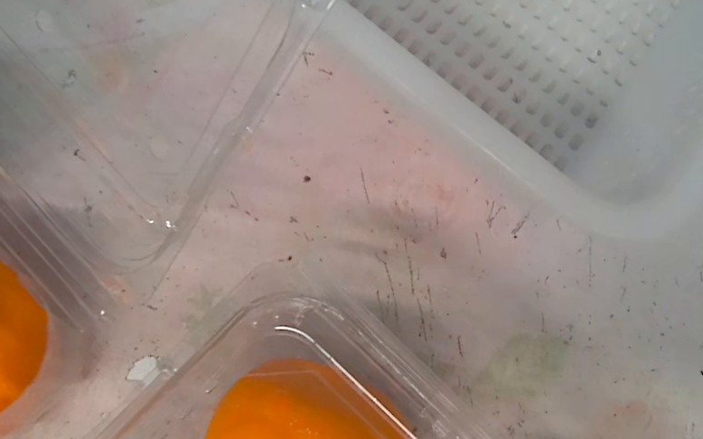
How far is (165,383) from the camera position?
0.293 meters

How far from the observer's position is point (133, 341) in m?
0.300

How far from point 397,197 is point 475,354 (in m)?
0.084

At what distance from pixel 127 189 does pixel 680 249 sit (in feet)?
0.919

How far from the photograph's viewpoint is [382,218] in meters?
0.312

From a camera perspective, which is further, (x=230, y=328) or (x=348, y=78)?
(x=348, y=78)

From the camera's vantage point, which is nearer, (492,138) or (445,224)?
(492,138)

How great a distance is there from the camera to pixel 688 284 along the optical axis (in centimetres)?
29.2

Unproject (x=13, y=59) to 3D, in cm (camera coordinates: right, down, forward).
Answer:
(-15.7, -7.1, 34.6)

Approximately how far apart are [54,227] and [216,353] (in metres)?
0.092

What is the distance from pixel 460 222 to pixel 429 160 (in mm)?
36

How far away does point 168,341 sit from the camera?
0.981ft

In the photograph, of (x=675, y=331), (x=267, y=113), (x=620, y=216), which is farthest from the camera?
(x=267, y=113)

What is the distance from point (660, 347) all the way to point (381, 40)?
19.7 centimetres

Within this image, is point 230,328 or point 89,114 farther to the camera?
point 89,114

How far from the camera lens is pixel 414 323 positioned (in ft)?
0.967

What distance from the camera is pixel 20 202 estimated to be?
0.322m

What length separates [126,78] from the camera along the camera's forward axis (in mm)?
341

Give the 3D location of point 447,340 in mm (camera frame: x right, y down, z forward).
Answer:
(49, 55, 291)

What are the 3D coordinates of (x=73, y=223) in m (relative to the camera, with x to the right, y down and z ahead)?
(-0.122, 0.003, 0.318)

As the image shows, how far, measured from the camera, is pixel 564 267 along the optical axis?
29.9 cm

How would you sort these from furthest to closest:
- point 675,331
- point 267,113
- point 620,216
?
point 267,113, point 675,331, point 620,216

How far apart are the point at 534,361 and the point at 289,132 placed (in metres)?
0.165
